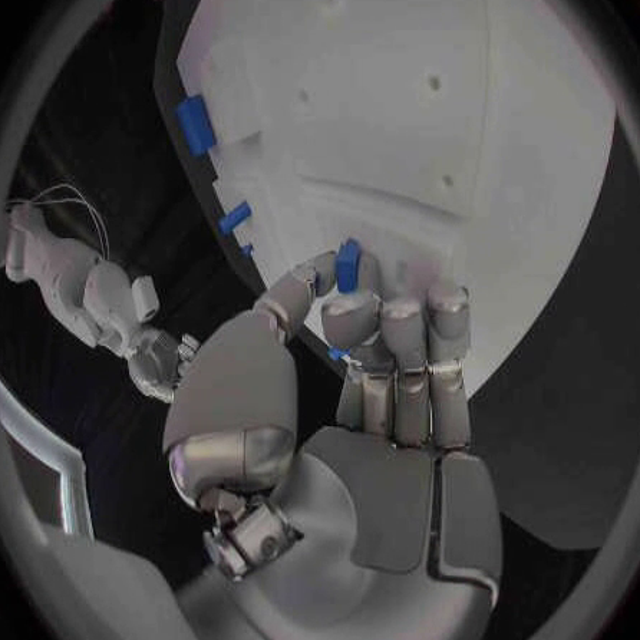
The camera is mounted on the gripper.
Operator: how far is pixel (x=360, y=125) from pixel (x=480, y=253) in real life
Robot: Approximately 7.0 cm.
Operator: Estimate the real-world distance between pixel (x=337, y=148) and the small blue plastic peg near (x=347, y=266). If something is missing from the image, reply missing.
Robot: Approximately 5.1 cm.
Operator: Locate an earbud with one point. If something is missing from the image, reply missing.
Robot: missing
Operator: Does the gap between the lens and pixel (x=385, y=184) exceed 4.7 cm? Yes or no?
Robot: Yes.
